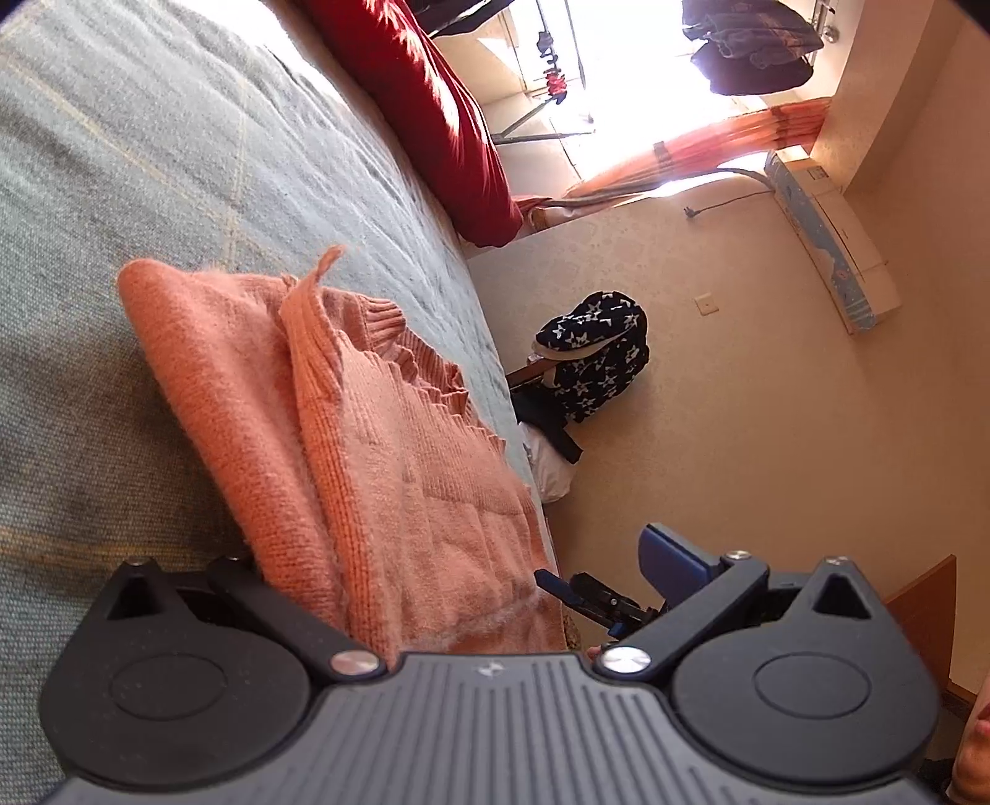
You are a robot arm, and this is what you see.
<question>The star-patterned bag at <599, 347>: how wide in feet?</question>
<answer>1.3</answer>
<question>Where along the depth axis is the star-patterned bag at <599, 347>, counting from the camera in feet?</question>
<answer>4.7</answer>
